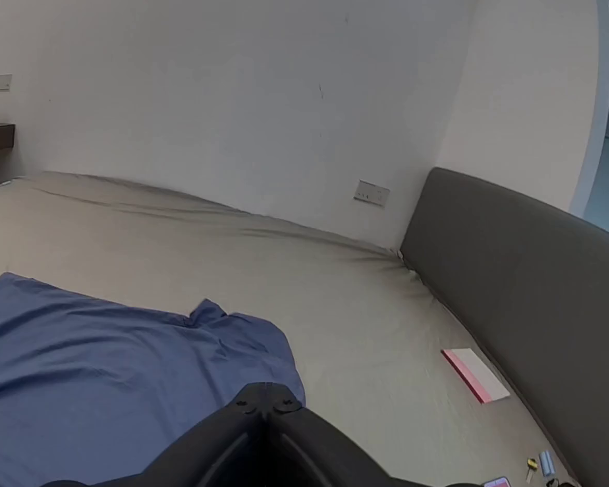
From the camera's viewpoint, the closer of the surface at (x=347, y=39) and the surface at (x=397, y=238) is the surface at (x=347, y=39).
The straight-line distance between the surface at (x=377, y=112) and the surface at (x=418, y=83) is 0.3m.
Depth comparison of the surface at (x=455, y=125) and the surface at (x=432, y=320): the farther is the surface at (x=455, y=125).
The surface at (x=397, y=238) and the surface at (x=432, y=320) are 0.7m apart.
